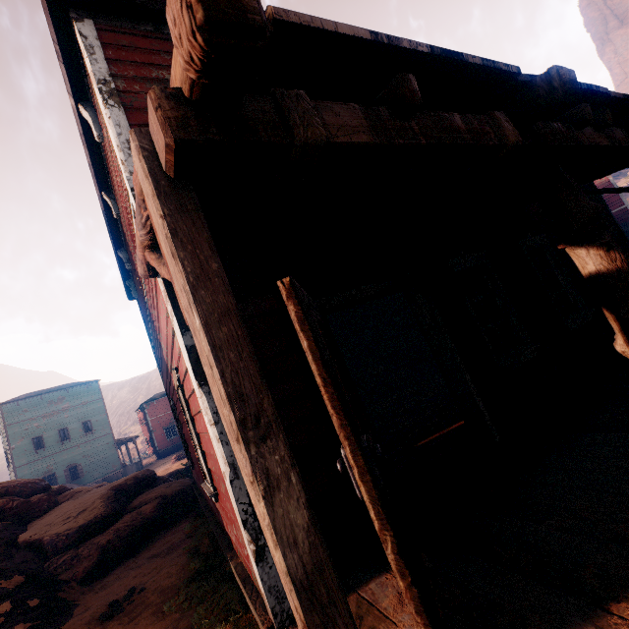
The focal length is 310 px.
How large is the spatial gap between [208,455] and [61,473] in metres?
38.6

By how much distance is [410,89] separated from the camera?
1363mm

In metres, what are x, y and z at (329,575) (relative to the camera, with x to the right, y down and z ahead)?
(0.04, 0.75, 0.91)

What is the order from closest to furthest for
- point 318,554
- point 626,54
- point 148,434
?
point 318,554 < point 148,434 < point 626,54

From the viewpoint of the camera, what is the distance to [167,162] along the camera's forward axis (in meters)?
1.00

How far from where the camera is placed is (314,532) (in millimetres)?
926

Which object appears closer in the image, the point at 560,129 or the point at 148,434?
the point at 560,129

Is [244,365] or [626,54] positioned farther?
[626,54]

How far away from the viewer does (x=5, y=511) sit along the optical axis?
9.66 m

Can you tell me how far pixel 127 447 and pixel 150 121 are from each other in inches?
1798

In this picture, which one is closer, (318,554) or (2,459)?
(318,554)

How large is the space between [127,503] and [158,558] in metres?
3.81

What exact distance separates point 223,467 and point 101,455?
40.2 m

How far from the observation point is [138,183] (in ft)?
4.26

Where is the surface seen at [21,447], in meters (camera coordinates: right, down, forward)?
(-27.63, 12.54, 29.62)

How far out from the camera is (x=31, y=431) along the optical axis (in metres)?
30.5

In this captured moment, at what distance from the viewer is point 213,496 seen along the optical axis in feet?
12.2

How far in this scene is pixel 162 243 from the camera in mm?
1141

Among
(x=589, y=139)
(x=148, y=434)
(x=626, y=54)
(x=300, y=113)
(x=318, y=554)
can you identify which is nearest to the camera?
(x=318, y=554)

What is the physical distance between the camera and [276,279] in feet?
10.8

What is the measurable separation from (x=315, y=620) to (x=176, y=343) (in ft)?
9.53

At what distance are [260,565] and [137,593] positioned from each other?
19.8 ft

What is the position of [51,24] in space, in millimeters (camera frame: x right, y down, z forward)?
(-2795, -3088, 3344)
